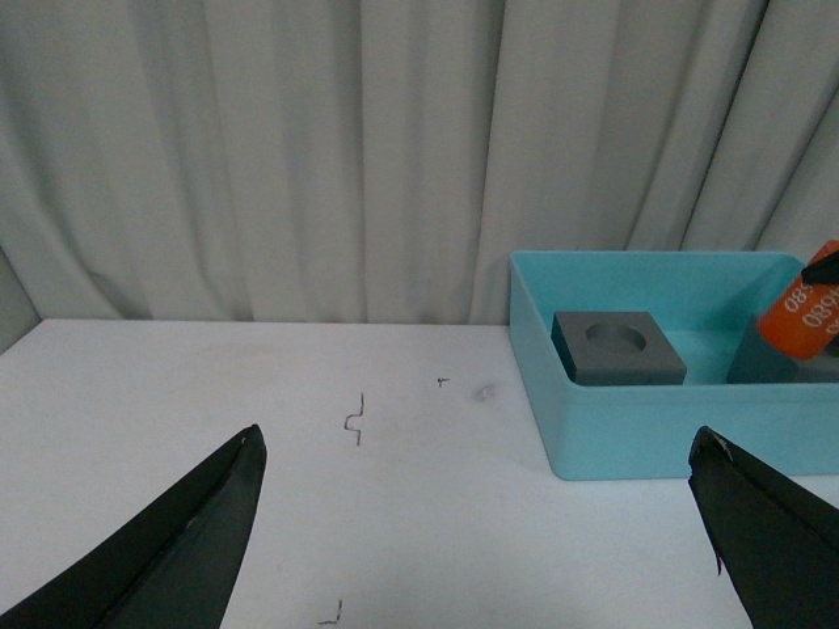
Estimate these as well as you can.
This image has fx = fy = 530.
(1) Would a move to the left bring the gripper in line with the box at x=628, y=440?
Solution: no
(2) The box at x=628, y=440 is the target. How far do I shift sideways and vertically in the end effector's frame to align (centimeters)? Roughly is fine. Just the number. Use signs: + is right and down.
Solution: [15, 21]
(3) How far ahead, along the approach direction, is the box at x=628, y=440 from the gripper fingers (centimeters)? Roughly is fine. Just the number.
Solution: 22
